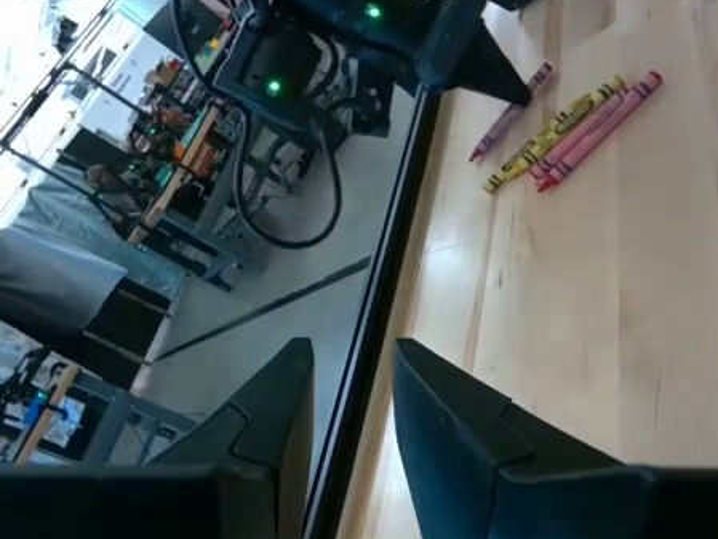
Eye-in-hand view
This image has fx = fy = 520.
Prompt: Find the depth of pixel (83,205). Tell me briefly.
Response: 10.4 ft, roughly.

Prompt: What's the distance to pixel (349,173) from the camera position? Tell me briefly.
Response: Approximately 10.9 ft.

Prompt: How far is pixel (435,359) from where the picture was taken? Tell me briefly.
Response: About 0.3 ft from the camera.

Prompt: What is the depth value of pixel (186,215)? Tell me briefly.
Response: 10.7 ft or so.

